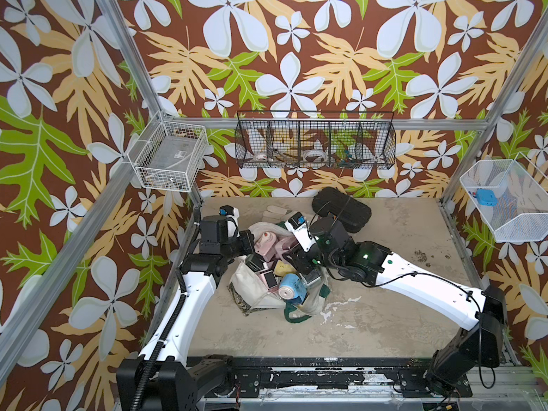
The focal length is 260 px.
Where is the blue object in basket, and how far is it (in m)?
(486, 197), 0.876 m
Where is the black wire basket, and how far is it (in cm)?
(269, 139), 98.5 cm
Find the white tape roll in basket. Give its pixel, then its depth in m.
(321, 155), 0.996 m
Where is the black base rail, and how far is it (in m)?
(246, 378), 0.763 m
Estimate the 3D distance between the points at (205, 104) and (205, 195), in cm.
45.9
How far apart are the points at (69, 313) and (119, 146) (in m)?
0.46
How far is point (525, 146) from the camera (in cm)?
80.8
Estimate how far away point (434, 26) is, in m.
0.73
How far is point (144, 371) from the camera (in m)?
0.38
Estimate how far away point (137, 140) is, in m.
0.81
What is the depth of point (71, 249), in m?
0.56
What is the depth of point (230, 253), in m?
0.66
